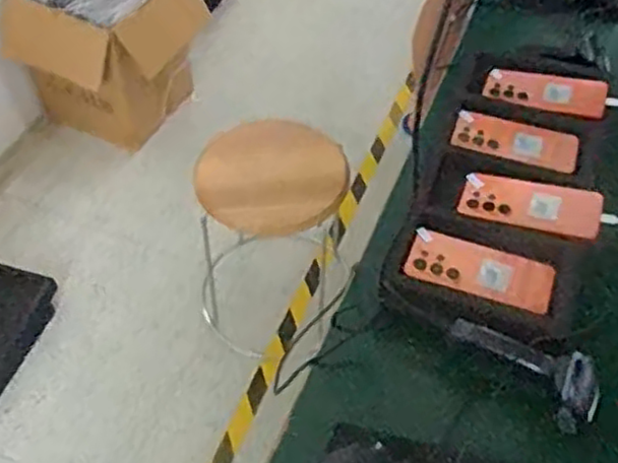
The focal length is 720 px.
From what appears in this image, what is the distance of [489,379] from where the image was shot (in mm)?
744

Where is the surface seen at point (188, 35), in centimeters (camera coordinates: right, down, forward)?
(-30.3, -49.6, 181.7)

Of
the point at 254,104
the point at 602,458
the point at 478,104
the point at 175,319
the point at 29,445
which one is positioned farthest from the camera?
the point at 254,104

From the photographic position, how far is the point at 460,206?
88.0 cm

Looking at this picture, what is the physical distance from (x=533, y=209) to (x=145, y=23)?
1.155 m

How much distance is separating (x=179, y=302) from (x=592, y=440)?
1102 millimetres

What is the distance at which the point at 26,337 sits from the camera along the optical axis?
154.2 centimetres

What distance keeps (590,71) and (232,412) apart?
926mm

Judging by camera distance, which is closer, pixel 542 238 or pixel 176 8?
pixel 542 238

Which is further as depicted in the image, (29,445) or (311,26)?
(311,26)

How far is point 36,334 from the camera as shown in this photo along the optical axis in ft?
5.098

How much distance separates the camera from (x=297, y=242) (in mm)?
1700

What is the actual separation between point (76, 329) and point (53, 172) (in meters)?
0.455

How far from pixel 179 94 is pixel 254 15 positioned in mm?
383

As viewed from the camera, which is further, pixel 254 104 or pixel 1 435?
pixel 254 104

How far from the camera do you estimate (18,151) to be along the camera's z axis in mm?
1840

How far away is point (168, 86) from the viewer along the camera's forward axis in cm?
187.6

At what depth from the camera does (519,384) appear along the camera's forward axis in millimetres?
735

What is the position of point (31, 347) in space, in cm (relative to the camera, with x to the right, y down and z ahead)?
(-59.3, 24.8, 154.9)

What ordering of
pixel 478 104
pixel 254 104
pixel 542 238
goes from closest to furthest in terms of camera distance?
pixel 542 238 → pixel 478 104 → pixel 254 104

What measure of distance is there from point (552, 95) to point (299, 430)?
0.590 m

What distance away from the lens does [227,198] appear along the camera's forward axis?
128.7 cm

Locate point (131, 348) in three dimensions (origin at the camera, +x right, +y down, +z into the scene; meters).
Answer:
(-0.389, 0.258, 1.584)
